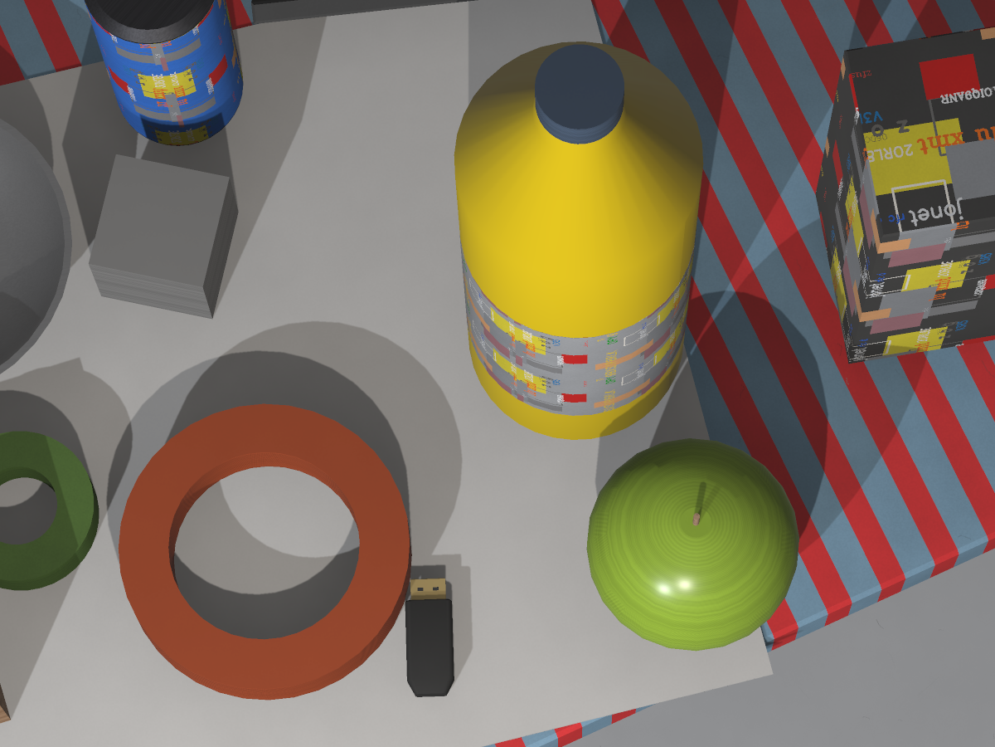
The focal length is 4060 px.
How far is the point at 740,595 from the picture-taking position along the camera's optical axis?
5.129ft

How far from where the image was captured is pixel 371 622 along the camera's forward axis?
1.60m

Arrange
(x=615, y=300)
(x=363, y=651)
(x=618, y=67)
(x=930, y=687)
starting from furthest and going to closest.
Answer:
1. (x=930, y=687)
2. (x=363, y=651)
3. (x=615, y=300)
4. (x=618, y=67)

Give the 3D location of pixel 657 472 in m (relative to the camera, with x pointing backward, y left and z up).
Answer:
(-1.571, -0.062, -0.038)

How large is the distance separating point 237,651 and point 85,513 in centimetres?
8.4

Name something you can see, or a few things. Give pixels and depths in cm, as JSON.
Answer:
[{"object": "plug", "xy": [429, 638], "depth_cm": 161.6}, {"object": "cube", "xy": [163, 236], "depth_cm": 162.3}]

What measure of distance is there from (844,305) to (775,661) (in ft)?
2.73

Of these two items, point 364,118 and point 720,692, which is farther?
point 720,692

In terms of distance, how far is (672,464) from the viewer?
1572 millimetres

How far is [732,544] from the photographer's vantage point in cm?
155.8

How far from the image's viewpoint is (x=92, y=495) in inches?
63.96

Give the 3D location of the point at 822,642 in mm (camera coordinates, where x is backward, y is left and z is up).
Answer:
(-2446, -196, -161)

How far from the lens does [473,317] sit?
5.130 feet

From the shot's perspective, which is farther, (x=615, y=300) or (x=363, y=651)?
(x=363, y=651)

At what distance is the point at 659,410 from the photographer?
165.0 centimetres

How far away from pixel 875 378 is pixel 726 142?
11.7cm

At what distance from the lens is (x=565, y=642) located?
162.5cm

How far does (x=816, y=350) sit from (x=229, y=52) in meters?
0.27
